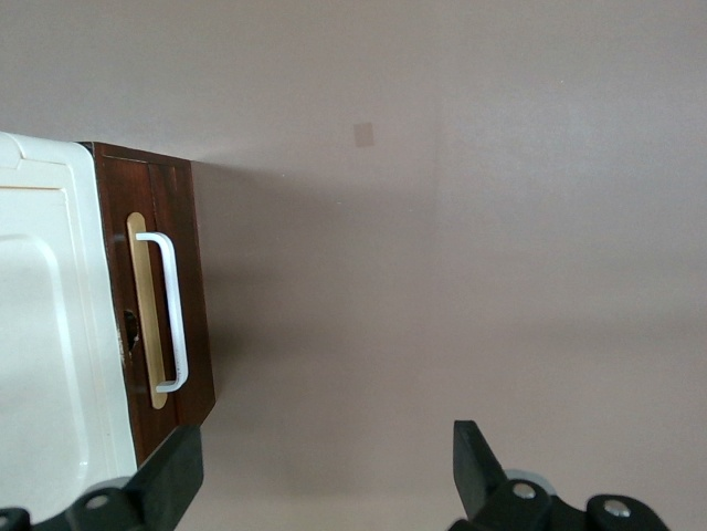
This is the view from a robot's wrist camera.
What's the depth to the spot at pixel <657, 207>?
around 57.2 cm
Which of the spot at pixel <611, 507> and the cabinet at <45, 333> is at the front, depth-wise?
the spot at pixel <611, 507>
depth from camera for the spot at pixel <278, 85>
around 54.7 cm
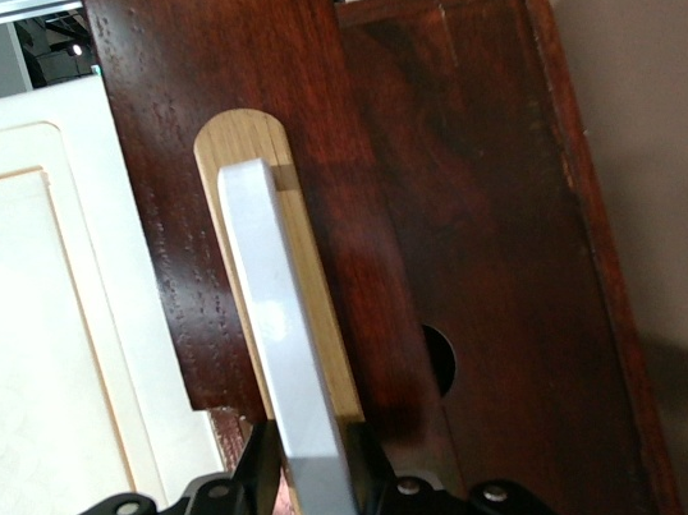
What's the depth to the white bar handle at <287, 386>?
around 13.8 cm
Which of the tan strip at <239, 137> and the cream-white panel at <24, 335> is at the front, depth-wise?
the tan strip
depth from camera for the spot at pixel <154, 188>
around 16.0 cm
